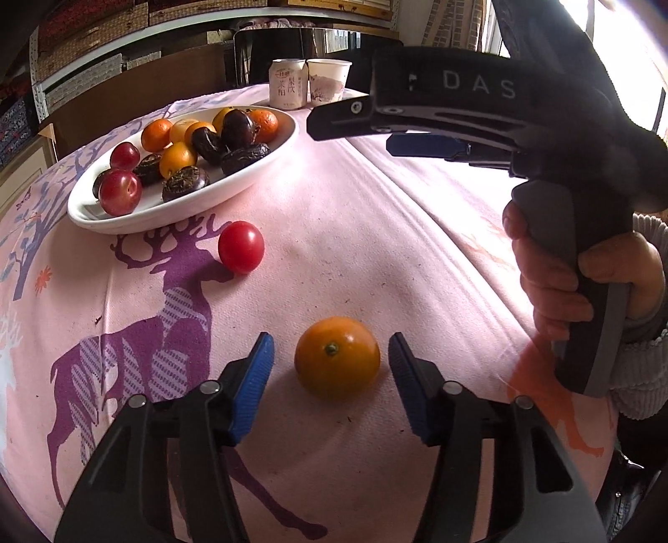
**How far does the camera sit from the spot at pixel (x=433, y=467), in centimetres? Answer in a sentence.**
The estimated depth of the spot at pixel (x=433, y=467) from the camera is 8.8 centimetres.

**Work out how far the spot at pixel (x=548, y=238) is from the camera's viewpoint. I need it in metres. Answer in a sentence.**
The spot at pixel (x=548, y=238) sits 0.083 metres from the camera.

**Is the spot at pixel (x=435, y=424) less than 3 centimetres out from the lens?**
No.

